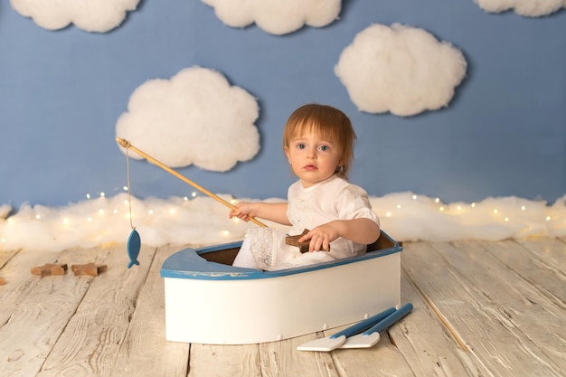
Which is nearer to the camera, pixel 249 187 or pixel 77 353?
pixel 77 353

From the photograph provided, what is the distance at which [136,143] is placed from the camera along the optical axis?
234cm

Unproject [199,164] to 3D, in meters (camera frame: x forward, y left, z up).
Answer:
(2.37, 0.26, 0.08)

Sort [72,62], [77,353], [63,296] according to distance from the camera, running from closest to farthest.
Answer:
[77,353] → [63,296] → [72,62]

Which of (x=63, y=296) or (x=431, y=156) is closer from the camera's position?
(x=63, y=296)

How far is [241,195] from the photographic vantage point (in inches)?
94.6

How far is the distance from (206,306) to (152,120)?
958 mm

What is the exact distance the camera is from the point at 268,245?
170 cm

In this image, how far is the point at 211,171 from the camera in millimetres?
2379

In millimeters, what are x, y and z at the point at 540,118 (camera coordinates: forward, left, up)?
(2420, -820, 222)

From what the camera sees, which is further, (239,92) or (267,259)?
(239,92)

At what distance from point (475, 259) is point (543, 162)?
490 mm

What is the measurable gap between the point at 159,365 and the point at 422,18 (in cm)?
141

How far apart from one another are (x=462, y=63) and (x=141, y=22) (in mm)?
995

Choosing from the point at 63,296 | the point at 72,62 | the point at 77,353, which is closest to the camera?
the point at 77,353

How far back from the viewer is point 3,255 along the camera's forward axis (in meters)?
2.24

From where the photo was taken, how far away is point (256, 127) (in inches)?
93.0

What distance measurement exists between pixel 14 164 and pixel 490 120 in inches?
59.0

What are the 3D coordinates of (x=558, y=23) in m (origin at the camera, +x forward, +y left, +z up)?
(2.38, -0.86, 0.52)

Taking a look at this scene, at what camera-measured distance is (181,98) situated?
2.32m

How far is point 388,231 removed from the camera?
235cm

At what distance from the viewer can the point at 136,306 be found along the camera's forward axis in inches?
70.4

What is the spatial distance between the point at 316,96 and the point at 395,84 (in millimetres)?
245
